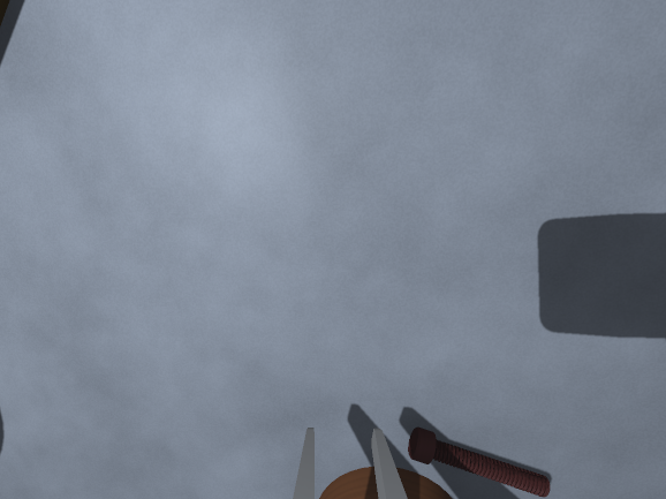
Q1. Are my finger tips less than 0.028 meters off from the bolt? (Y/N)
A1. N.

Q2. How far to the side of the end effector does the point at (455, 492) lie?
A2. Right: 0.051 meters.

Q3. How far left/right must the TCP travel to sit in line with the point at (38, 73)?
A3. Left: 0.111 meters.

